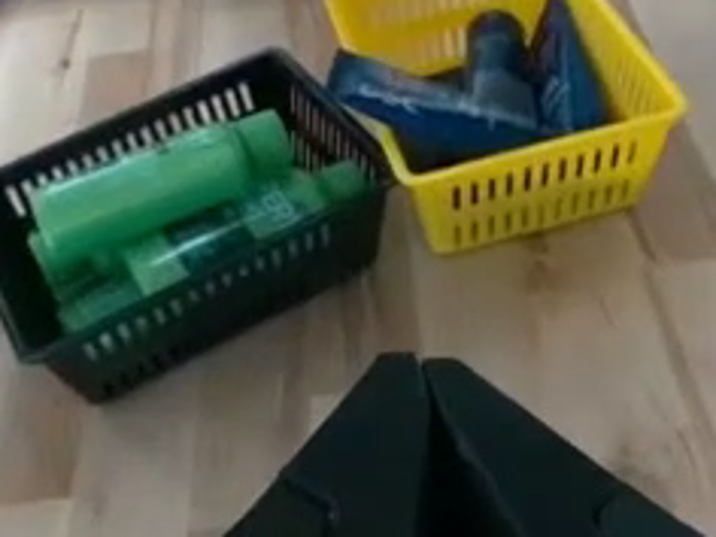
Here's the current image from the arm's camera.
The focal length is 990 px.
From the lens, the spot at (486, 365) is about 368 millimetres away.
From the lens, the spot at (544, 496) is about 73 millimetres away.
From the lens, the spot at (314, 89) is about 413 millimetres away.
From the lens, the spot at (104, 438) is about 370 millimetres away.
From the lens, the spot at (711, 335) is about 364 millimetres away.
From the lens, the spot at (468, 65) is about 451 millimetres away.
